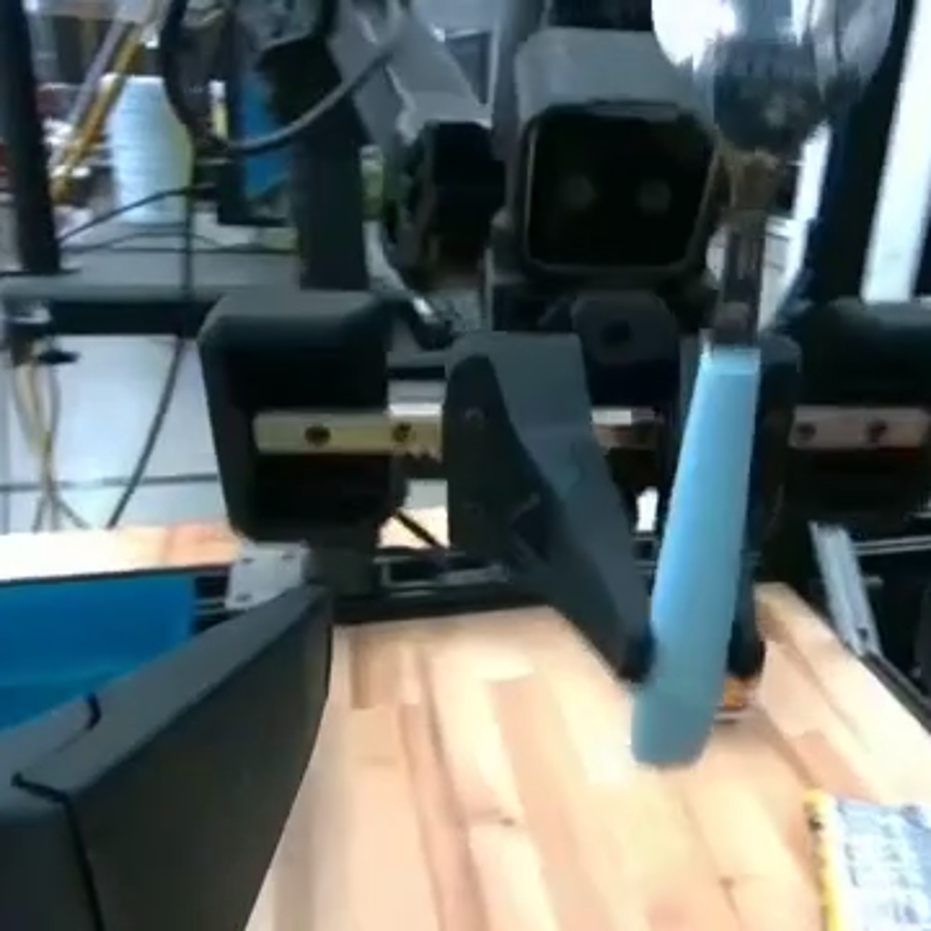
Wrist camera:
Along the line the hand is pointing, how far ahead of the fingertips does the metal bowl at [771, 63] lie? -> 2.0 cm
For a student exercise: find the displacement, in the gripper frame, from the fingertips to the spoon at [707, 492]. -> 1.3 cm to the right / 0.9 cm up / 2.1 cm forward
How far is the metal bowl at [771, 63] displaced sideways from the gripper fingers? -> 1.7 cm to the right
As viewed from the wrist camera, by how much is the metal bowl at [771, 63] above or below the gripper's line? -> 6.8 cm up
